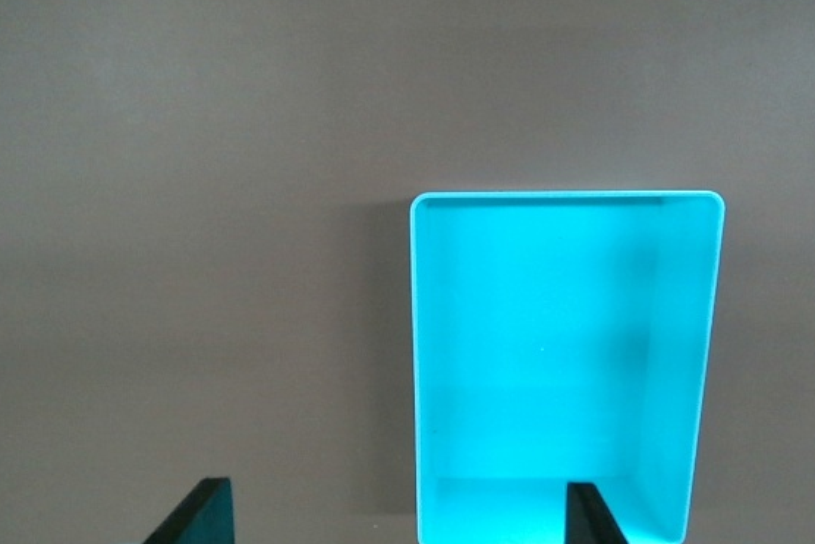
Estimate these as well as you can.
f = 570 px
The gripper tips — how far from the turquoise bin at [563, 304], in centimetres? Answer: approximately 41.2 cm
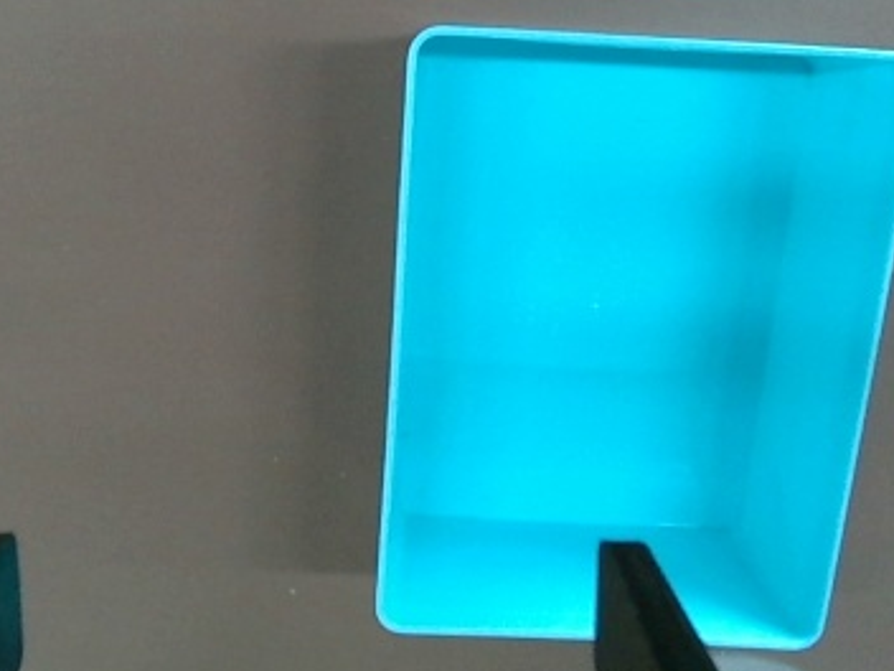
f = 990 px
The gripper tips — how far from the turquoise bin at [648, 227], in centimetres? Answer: approximately 44.2 cm
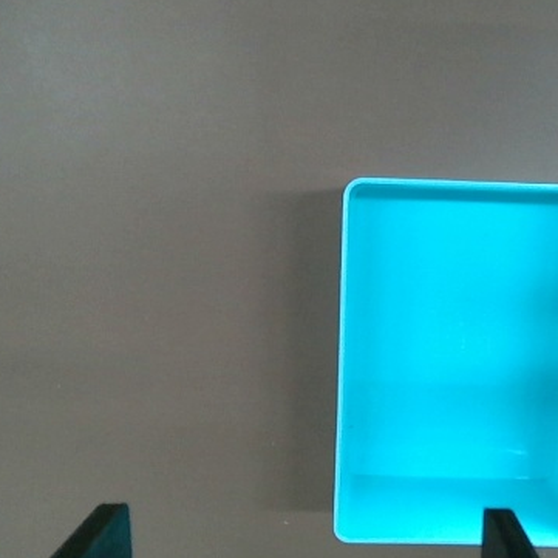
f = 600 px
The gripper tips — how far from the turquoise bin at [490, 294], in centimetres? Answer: approximately 44.8 cm
